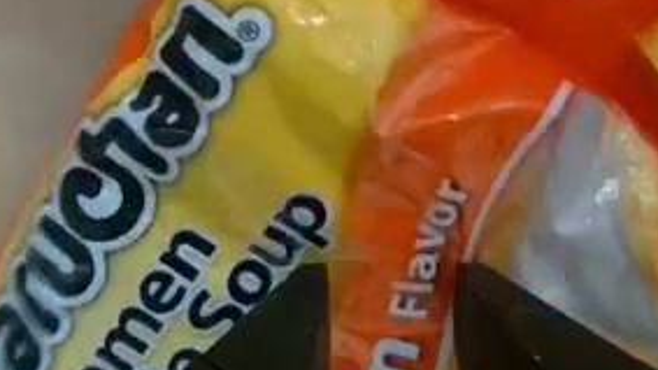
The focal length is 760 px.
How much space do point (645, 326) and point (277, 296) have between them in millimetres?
50

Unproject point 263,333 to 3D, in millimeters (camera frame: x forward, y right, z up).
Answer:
(82, -7, -16)

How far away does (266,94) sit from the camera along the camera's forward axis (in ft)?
0.333

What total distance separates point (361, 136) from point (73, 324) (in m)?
0.053

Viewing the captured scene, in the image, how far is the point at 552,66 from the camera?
100 mm

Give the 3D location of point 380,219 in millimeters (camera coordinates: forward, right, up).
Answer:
(105, 7, -5)

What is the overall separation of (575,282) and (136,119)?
0.211ft

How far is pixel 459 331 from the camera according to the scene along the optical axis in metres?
0.102

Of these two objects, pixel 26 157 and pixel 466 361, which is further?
pixel 26 157

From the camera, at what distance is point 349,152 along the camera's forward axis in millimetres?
103

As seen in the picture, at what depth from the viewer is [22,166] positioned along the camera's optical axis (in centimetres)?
14.3

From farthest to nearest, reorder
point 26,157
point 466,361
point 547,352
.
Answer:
1. point 26,157
2. point 466,361
3. point 547,352

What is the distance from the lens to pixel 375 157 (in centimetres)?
10.2

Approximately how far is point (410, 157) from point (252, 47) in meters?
0.025

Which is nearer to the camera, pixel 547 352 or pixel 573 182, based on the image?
pixel 547 352

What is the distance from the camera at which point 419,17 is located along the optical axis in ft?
0.325

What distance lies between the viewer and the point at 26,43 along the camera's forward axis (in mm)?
133

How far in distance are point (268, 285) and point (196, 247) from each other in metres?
0.012

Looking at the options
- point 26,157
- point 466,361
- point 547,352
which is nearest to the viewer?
point 547,352

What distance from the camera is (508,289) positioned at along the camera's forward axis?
96 mm

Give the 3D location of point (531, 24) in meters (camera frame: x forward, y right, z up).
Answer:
(0.100, 0.027, 0.021)

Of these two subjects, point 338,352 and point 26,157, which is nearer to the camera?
point 338,352
